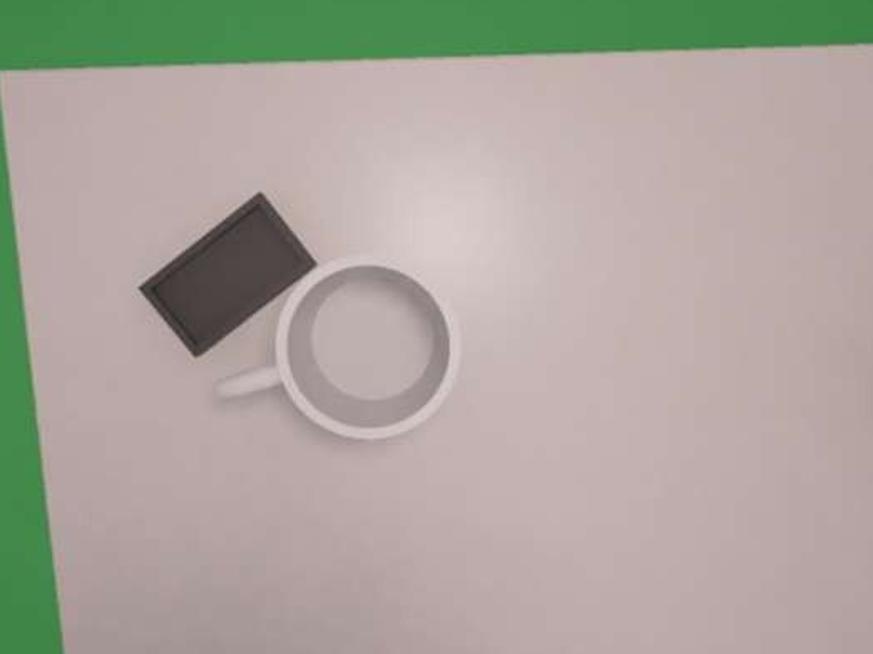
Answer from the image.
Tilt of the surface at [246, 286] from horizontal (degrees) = 0
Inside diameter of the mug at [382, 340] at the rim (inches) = 3
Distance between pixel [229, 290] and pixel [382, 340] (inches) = 3
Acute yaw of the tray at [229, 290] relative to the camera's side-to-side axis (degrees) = 37
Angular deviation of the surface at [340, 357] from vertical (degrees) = 90
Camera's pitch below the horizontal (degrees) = 86
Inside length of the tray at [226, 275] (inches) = 3
